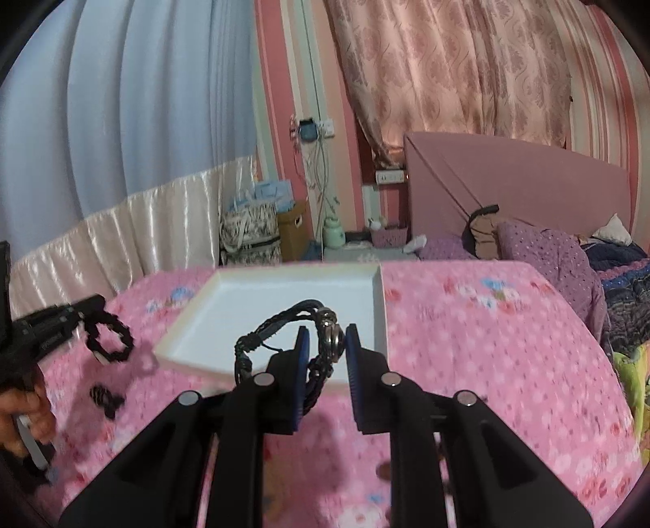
Of the pink bedspread seen at x=487, y=345 and the surface at x=458, y=126, the one sitting further away is the surface at x=458, y=126.
The surface at x=239, y=188 appears at a camera distance of 1223 millimetres.
Looking through the camera, the surface at x=509, y=128 is about 922 millimetres away.
